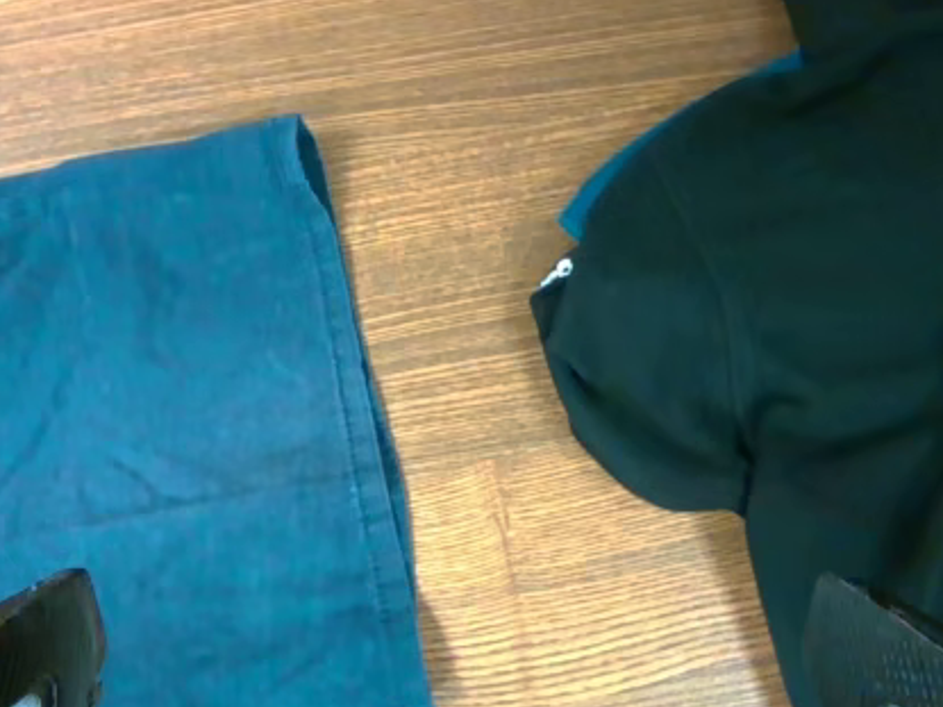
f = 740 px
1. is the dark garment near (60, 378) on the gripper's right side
No.
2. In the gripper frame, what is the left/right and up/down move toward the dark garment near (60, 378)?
Left by 17.8 centimeters and down by 7.6 centimeters.
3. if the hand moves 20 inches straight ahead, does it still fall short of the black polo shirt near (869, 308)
No.
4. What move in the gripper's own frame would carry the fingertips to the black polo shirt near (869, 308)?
Right by 16.4 centimeters, down by 4.4 centimeters and forward by 21.2 centimeters.
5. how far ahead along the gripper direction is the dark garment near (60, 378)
20.8 centimeters.
